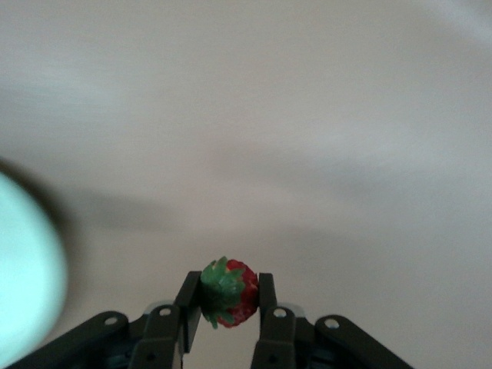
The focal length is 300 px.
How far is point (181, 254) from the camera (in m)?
0.281
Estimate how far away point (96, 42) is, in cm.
23.9
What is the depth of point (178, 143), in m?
0.262
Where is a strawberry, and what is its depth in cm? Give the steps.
Pixel: (229, 284)
Opposite edges: (229, 260), (229, 327)
Span in pixels = 327 - 260 = 67 px
Real span ≈ 3.1 cm
Depth = focal length × real span / span in pixels = 300 × 3.1 / 67 = 13.9 cm
